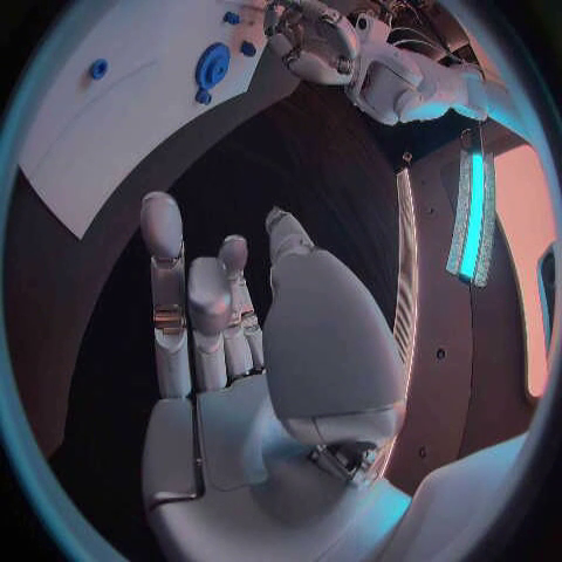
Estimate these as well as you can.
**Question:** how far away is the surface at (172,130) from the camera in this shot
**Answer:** 16.7cm.

